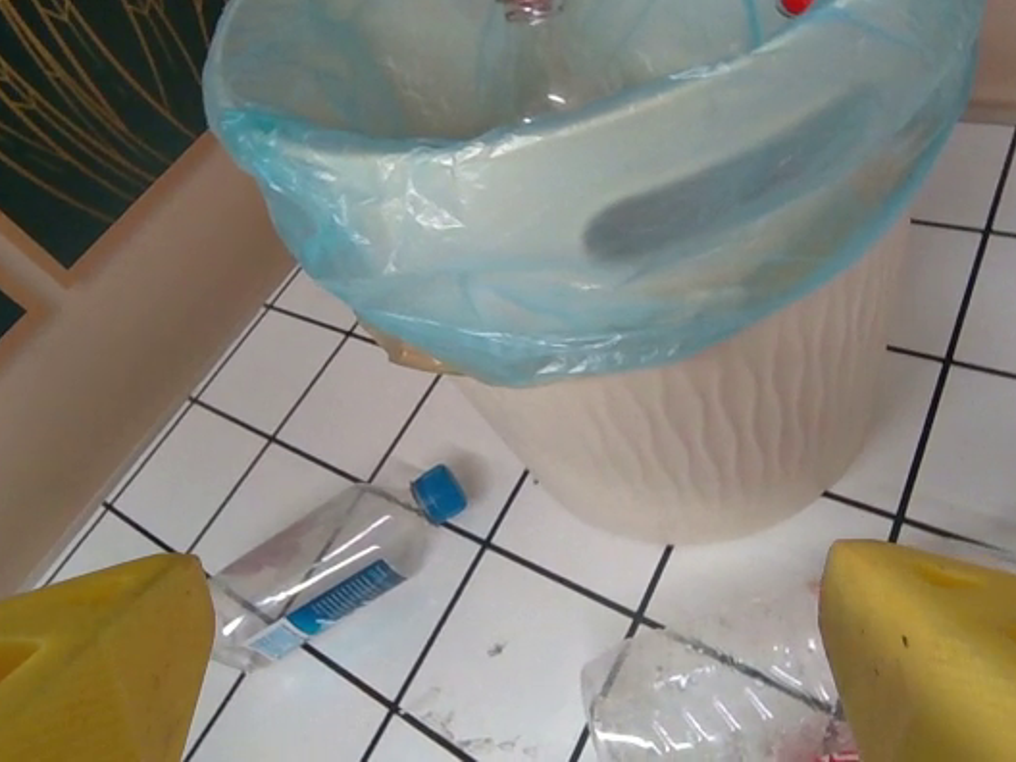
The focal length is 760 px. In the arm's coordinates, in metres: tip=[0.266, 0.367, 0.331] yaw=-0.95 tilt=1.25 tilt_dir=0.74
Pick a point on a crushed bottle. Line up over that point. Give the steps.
Crushed bottle: pixel (707, 697)
Where the gripper would land: below the picture
Error right in the picture ≈ -0.009 m
Error up in the picture ≈ 0.074 m
Picture right, in the arm's axes = (cos(yaw), sin(yaw)) = (cos(-0.95), sin(-0.95)) = (0.582, -0.813)
Picture up, in the arm's axes = (-sin(yaw), cos(yaw)) = (0.813, 0.582)
Move = error right · picture right + error up · picture up = -0.009 · (0.582, -0.813) + 0.074 · (0.813, 0.582) = (0.055, 0.050) m
New position = tip + move = (0.266, 0.367) + (0.055, 0.050) = (0.321, 0.417) m
Length of the move = √(0.055² + 0.050²) = 0.074 m
Lined up already (within 0.02 m)? 0.074 ≥ 0.02, so no
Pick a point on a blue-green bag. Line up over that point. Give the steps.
Blue-green bag: pixel (457, 253)
Where the gripper would land: below the picture
Error right in the picture ≈ -0.027 m
Error up in the picture ≈ 0.112 m
Picture right, in the arm's axes = (cos(yaw), sin(yaw)) = (cos(-0.95), sin(-0.95)) = (0.582, -0.813)
Picture up, in the arm's axes = (-sin(yaw), cos(yaw)) = (0.813, 0.582)
Move = error right · picture right + error up · picture up = -0.027 · (0.582, -0.813) + 0.112 · (0.813, 0.582) = (0.075, 0.087) m
New position = tip + move = (0.266, 0.367) + (0.075, 0.087) = (0.341, 0.454) m
Length of the move = √(0.075² + 0.087²) = 0.115 m
Lined up already (within 0.02 m)? 0.115 ≥ 0.02, so no
